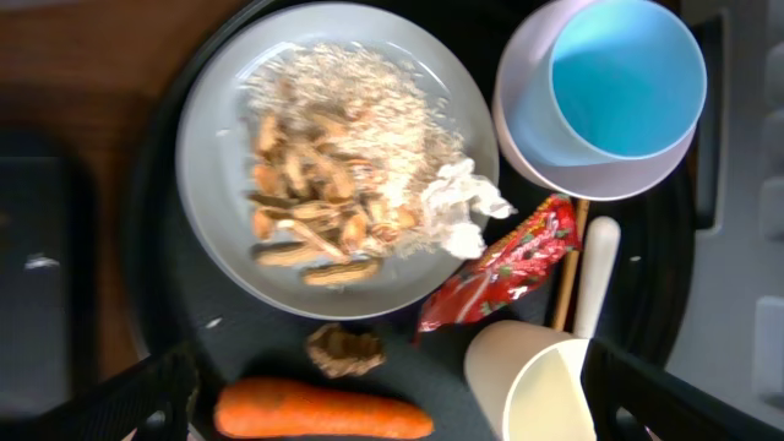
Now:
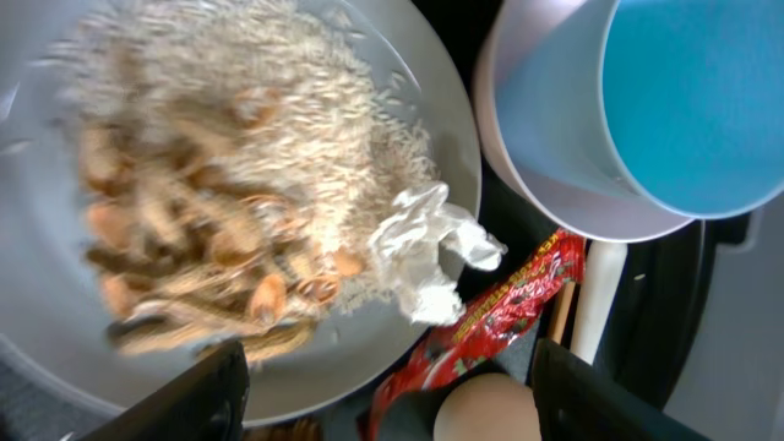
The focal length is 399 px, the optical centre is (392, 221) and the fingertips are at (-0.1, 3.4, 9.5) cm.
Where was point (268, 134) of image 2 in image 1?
[363, 126]
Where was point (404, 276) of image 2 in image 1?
[444, 221]
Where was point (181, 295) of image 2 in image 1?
[304, 219]
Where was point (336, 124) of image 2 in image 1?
[403, 125]
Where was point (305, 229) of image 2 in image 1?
[381, 187]
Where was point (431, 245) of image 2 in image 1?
[463, 202]
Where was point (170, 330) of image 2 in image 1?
[290, 250]
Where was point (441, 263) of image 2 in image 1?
[470, 215]
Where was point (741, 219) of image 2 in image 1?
[711, 209]
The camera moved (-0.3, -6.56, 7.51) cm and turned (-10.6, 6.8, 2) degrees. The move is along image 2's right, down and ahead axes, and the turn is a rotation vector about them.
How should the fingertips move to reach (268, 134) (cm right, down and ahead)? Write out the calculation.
Match in image 1: (363, 126)
Lens distortion: small
Corrected for the turn = (363, 126) rotated by (10.6, -6.8, -2) degrees = (306, 43)
Shift in y = 43 - 134 = -91 px
Pixels from centre = 43 - 221 = -178 px
Depth = (focal length · move down - pixels from centre · move ahead) / shift = (399 · (-6.56) - (-178) · 7.51) / (-91) = (-2617.44 - (-1336.78)) / (-91) = -1280.66 / (-91) = 14.1 cm
Right of the camera = (x - centre x) · depth / focal length = (268 - 392) · 14.1 / 399 = -4.4 cm
Down from the camera = (y - centre y) · depth / focal length = (134 - 221) · 14.1 / 399 = -3.1 cm
From the fingertips = (right, down, depth) - fingertips = (-4.4, -3.1, 14.1) - (-0.1, 3.4, 9.5) = (-4.3, -6.5, 4.6) cm
Would the fingertips close on that exact spot? no
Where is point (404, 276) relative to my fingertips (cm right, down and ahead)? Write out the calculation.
Match in image 1: (444, 221)
Lens distortion: small
Corrected for the turn = (444, 221) rotated by (10.6, -6.8, -2) degrees = (395, 146)
Shift in y = 146 - 276 = -130 px
Pixels from centre = 146 - 221 = -75 px
Depth = (focal length · move down - pixels from centre · move ahead) / shift = (399 · (-6.56) - (-75) · 7.51) / (-130) = (-2617.44 - (-563.25)) / (-130) = -2054.19 / (-130) = 15.8 cm
Right of the camera = (x - centre x) · depth / focal length = (404 - 392) · 15.8 / 399 = 0.5 cm
Down from the camera = (y - centre y) · depth / focal length = (276 - 221) · 15.8 / 399 = 2.2 cm
From the fingertips = (right, down, depth) - fingertips = (0.5, 2.2, 15.8) - (-0.1, 3.4, 9.5) = (0.6, -1.2, 6.3) cm
Would the fingertips close on that exact spot? no
